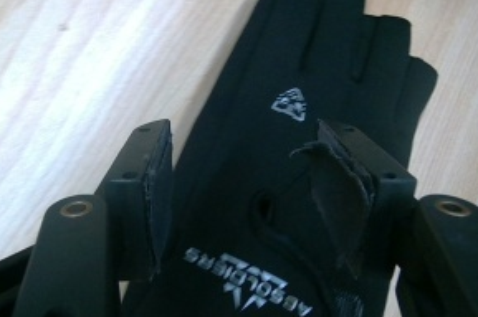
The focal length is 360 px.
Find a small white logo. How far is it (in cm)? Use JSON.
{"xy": [243, 276], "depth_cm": 14.8}
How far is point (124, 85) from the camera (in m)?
0.181
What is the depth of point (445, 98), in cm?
20.3
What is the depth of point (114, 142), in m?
0.172
